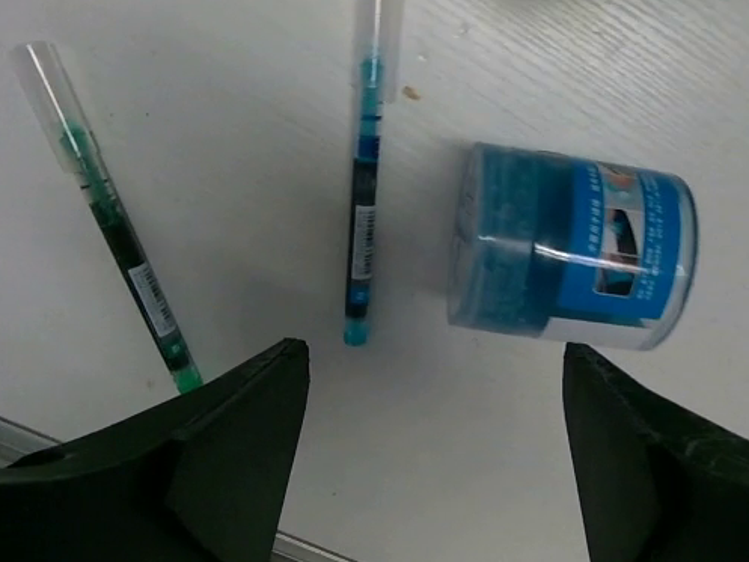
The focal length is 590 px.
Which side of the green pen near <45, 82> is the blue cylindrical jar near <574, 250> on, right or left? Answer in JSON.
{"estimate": "right"}

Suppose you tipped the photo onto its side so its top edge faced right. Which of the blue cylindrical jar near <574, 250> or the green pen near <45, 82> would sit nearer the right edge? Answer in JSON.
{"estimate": "the green pen"}

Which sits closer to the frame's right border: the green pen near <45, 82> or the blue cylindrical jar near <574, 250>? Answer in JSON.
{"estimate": "the blue cylindrical jar"}

